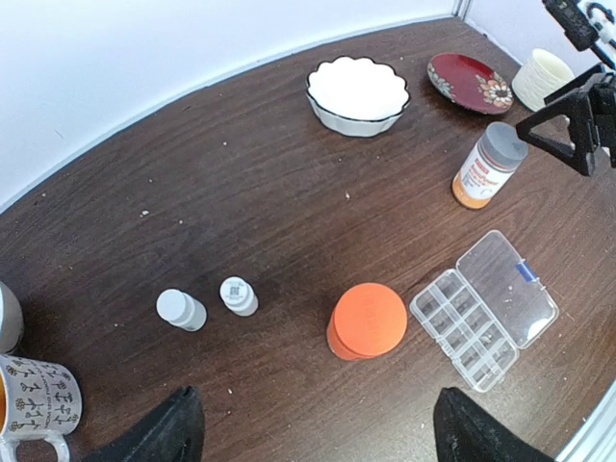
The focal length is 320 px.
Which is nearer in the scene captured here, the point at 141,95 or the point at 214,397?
the point at 214,397

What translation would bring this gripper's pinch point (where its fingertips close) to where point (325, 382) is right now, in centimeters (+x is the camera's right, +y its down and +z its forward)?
(0.8, 8.5, 20.3)

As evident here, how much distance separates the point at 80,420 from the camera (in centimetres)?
26.3

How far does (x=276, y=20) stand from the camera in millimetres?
446

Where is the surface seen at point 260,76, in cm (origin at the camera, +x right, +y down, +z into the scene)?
(-9.0, -26.1, 46.7)

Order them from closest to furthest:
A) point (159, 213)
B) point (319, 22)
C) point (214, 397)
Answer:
point (214, 397), point (159, 213), point (319, 22)

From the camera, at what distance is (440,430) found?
0.298ft

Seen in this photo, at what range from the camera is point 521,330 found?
12.34 inches

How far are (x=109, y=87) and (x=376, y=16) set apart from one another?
0.504m

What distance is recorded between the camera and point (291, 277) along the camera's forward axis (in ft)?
1.109

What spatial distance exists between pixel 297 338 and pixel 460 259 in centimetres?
19.3

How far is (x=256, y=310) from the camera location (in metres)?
0.323

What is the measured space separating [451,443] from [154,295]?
331 mm

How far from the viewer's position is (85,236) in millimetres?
353

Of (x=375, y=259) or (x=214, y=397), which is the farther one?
(x=375, y=259)

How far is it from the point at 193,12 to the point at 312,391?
51.1cm

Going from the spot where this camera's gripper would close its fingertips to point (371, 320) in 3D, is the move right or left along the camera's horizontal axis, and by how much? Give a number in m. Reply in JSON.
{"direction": "right", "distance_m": 0.036}

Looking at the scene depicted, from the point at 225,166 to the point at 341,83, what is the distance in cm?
20.8

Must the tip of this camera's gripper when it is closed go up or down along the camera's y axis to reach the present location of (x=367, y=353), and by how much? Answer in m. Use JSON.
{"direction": "down", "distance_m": 0.023}

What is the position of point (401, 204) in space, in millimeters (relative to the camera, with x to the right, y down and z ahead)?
(101, -43, 375)

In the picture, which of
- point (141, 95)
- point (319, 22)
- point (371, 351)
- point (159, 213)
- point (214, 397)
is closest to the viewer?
point (371, 351)

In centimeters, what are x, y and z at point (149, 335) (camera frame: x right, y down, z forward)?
(-18.0, 10.2, 30.8)

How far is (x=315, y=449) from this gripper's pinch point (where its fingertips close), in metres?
0.230

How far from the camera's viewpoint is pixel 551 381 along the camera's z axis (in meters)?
0.288

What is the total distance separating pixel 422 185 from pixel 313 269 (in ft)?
0.571

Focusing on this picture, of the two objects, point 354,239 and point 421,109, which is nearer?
point 354,239

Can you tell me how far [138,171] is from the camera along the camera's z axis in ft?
1.288
